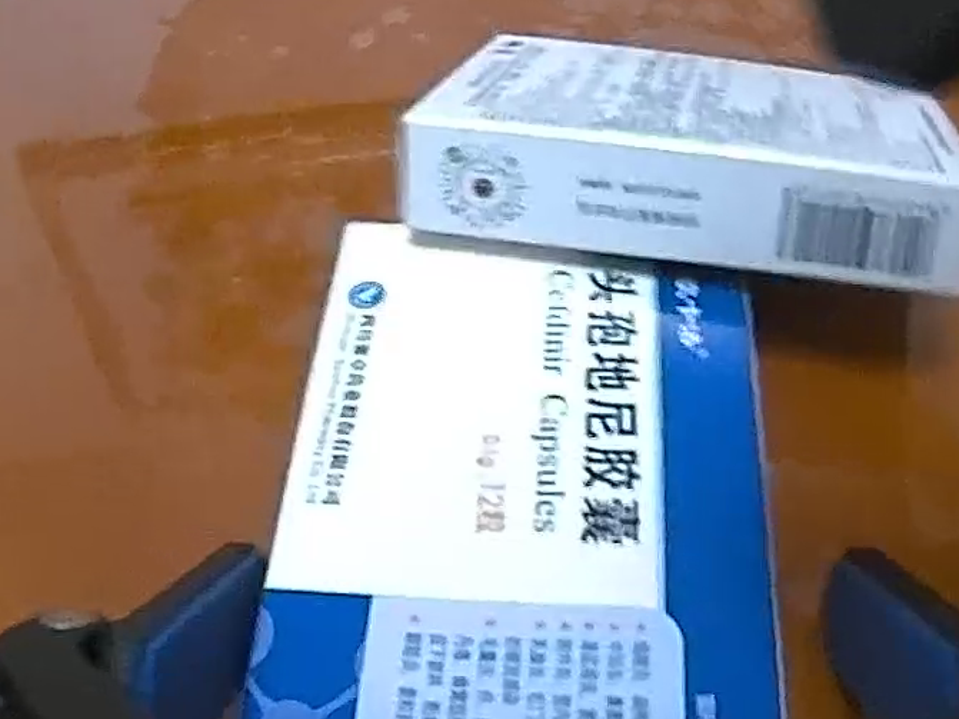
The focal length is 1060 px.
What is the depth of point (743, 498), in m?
0.15
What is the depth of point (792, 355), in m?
0.19
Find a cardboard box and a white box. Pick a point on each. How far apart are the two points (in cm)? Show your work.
Cardboard box: at (513, 628), depth ≈ 13.6 cm
White box: at (618, 149), depth ≈ 17.4 cm
Offset in the image plane ≈ 7.0 cm
Depth offset = 17.4 - 13.6 = 3.8 cm
Total distance = √(offset in the image plane² + depth offset²) = √(7.0² + 3.8²) = 8.0 cm
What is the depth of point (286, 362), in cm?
19.7
